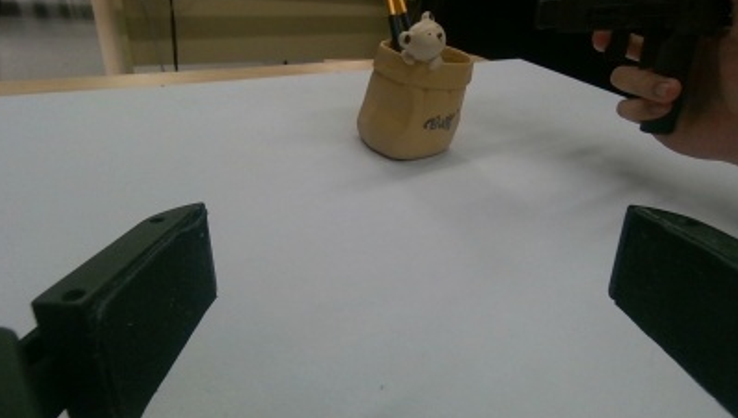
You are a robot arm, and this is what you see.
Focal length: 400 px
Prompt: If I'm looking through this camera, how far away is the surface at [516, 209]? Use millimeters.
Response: About 287 millimeters

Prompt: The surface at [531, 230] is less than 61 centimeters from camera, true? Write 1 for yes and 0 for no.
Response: 1

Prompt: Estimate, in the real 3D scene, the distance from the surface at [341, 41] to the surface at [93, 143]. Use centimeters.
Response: About 172.6 centimeters

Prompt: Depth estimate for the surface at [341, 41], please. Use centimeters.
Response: About 183.9 centimeters

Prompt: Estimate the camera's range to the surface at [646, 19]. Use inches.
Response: About 11.2 inches

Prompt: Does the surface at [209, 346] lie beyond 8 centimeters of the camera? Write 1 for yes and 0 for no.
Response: 1

